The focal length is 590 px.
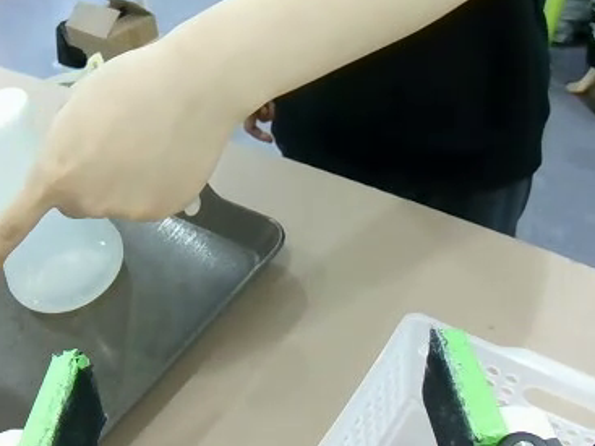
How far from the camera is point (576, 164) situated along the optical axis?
1.771m

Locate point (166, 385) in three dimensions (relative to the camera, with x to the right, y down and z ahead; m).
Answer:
(-0.093, 0.116, 0.402)

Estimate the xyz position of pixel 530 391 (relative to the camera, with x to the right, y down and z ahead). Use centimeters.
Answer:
(13.7, 9.8, 31.6)

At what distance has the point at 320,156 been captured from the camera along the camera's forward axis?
66.2 cm

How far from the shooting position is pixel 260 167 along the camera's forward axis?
0.570m

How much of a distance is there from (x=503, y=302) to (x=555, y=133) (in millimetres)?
1680

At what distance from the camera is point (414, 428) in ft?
1.183

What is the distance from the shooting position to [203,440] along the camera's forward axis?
36.8 cm

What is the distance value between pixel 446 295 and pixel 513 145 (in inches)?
8.43

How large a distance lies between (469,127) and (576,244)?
1173 mm

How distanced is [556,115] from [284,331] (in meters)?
1.862

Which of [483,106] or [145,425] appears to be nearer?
[145,425]

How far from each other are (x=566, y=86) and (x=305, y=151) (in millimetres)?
1821

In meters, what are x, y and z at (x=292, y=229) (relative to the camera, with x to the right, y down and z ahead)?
(-0.004, 0.006, 0.505)

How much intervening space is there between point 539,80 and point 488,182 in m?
0.123

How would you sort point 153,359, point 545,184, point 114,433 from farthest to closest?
1. point 545,184
2. point 153,359
3. point 114,433

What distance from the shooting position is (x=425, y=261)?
1.524 ft

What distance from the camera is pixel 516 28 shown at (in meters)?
0.475

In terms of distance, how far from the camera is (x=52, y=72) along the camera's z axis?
2680 millimetres

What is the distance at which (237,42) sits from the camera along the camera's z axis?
0.269m

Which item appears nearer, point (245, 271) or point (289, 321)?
point (289, 321)

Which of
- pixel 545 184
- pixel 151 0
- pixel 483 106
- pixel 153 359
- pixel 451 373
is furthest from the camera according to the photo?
pixel 151 0

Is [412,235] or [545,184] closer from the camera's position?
[412,235]
